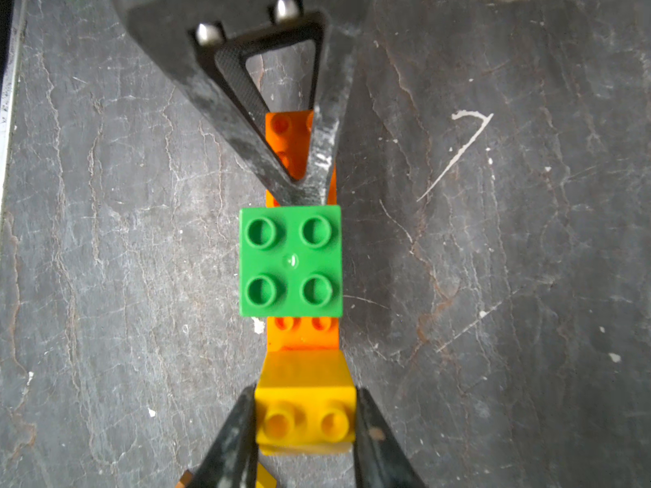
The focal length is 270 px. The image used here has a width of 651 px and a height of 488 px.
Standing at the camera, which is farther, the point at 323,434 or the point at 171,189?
the point at 171,189

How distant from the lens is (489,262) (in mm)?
176

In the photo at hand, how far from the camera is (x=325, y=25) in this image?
7.4cm

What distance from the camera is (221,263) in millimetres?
178

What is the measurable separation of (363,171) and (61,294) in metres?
0.220

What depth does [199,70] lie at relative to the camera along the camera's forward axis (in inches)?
3.08

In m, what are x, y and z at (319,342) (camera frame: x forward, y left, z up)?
(0.108, 0.003, -0.036)

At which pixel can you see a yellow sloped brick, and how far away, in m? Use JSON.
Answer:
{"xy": [305, 380], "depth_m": 0.085}

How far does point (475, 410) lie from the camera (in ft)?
0.565

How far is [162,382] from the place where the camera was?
175 millimetres

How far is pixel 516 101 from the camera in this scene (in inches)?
7.12

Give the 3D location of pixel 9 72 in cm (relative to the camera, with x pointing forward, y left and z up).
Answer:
(18.6, 23.0, 11.7)

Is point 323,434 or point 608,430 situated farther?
point 608,430

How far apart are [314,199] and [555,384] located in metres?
0.184

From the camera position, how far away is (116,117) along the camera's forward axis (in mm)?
183

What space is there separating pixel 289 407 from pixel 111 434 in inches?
7.00

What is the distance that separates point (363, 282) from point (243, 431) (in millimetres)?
118
